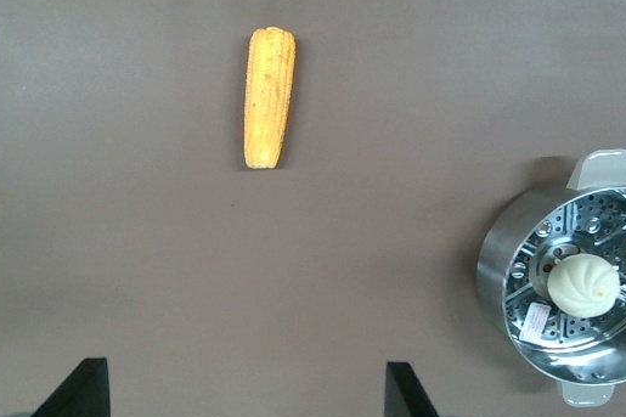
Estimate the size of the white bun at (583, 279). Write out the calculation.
Real span ≈ 7.9 cm
Opposite edges: (583, 253), (583, 317)
Apparent span = 317 - 253 = 64 px
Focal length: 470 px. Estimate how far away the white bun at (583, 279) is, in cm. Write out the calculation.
Distance from the camera = focal length × real span / apparent span = 470 × 7.9 / 64 = 58.0 cm
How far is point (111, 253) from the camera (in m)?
0.597
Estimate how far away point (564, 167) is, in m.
0.575
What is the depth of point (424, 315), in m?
0.615
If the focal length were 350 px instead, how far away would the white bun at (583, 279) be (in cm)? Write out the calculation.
Distance from the camera = focal length × real span / apparent span = 350 × 7.9 / 64 = 43.2 cm
